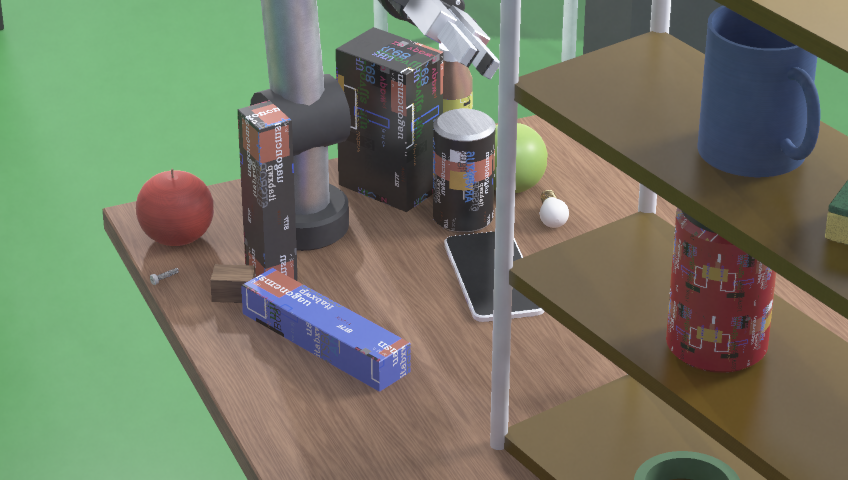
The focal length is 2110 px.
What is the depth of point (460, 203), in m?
2.261
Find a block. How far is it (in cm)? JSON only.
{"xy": [230, 282], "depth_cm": 215.9}
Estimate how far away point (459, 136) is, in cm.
222.0
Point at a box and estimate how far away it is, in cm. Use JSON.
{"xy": [326, 329], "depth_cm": 207.0}
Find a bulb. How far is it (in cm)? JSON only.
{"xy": [553, 210], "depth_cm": 227.5}
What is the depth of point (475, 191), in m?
2.255
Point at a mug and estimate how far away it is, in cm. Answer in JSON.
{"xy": [756, 99], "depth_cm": 160.0}
